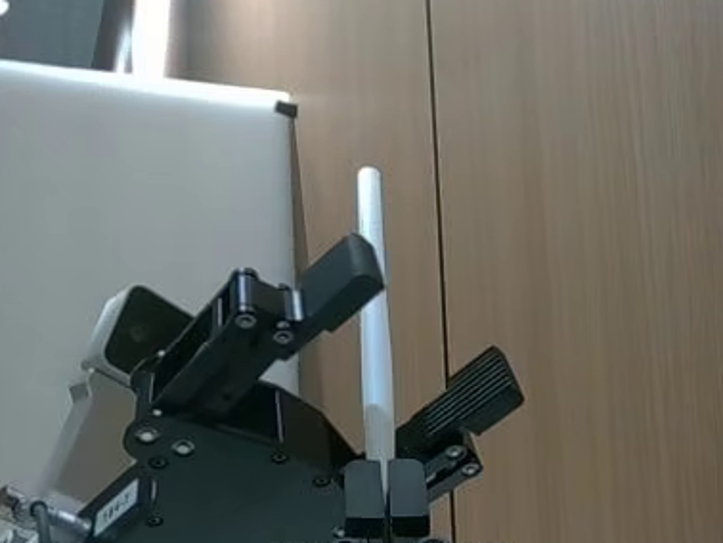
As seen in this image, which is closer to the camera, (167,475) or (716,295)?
(167,475)

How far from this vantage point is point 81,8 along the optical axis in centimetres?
355.3

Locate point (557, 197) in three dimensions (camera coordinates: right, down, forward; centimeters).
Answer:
(12.6, -4.7, 49.2)

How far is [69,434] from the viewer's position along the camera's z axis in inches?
11.73

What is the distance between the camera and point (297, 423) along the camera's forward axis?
208 millimetres

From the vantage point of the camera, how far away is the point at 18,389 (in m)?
0.804

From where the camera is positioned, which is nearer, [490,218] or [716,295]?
[716,295]

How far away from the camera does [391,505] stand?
0.515 feet

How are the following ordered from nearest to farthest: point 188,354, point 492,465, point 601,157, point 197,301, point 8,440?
point 188,354 < point 601,157 < point 492,465 < point 8,440 < point 197,301

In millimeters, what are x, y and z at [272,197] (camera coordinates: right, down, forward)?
(-114, -93, 960)

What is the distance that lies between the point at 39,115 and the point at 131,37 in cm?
210.8

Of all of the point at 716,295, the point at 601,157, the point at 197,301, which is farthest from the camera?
the point at 197,301

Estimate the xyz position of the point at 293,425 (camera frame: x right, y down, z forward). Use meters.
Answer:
(-0.019, 0.043, 0.206)

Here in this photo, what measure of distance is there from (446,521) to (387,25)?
0.461 meters

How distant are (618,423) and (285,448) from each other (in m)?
0.292

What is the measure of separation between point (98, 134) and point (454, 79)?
1.498 ft

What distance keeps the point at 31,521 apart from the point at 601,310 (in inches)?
13.35

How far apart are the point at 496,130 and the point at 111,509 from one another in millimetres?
421

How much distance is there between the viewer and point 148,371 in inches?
7.70

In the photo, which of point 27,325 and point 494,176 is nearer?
point 494,176

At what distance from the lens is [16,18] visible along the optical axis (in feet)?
11.504

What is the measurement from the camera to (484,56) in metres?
0.576

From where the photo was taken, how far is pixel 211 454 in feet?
0.634
